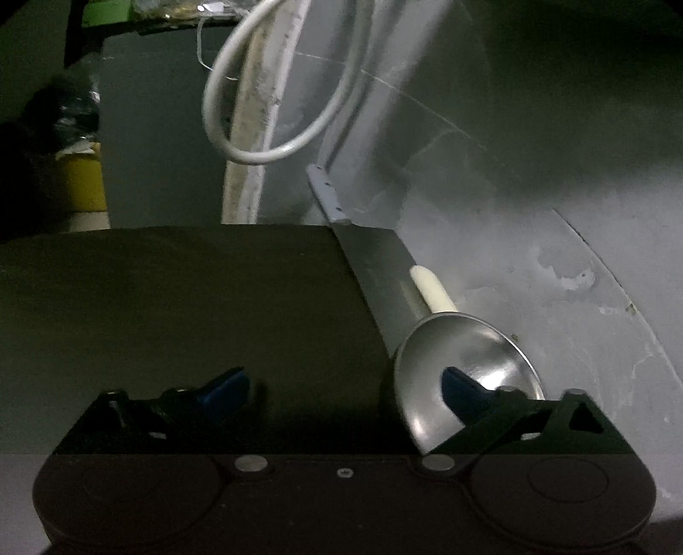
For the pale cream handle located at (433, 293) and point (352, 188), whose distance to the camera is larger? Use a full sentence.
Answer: Comparing point (352, 188) and the pale cream handle located at (433, 293), the more distant object is point (352, 188).
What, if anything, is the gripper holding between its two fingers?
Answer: Nothing
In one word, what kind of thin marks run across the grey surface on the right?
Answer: Lines
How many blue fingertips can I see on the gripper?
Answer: There are two blue fingertips.
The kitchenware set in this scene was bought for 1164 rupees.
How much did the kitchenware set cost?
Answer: The kitchenware set cost 1164 rupees.
